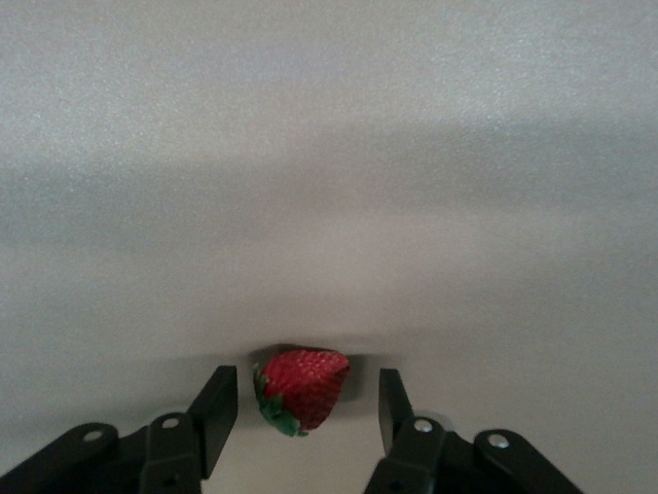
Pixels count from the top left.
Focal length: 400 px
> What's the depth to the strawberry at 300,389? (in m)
0.140 m
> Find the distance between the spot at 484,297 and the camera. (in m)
0.157 m
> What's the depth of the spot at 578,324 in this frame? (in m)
0.162 m
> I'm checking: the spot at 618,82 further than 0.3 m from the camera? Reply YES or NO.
NO
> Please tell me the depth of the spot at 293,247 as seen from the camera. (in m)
0.150 m
